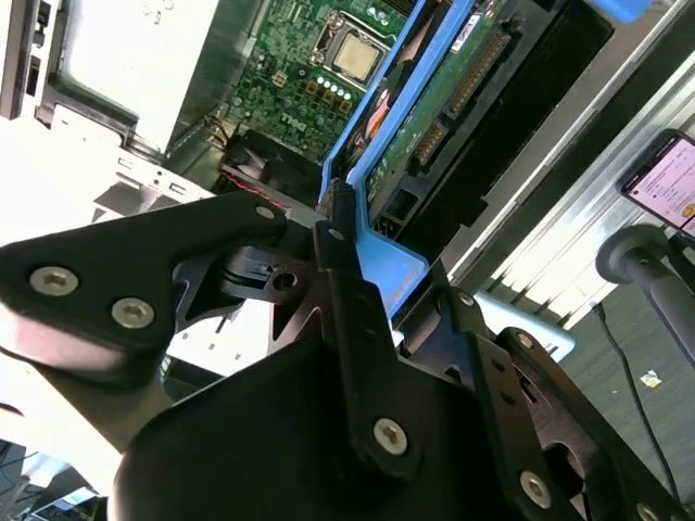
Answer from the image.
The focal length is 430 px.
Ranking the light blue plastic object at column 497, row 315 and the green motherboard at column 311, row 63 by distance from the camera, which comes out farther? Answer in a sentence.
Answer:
The farther one is the light blue plastic object.
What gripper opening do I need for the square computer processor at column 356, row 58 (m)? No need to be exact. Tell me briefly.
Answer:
Approximately 0.04 m.
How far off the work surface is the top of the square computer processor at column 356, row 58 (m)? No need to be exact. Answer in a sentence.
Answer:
Its top is 0.02 m up.
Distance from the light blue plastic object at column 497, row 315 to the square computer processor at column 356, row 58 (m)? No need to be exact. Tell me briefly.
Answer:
Roughly 0.34 m.
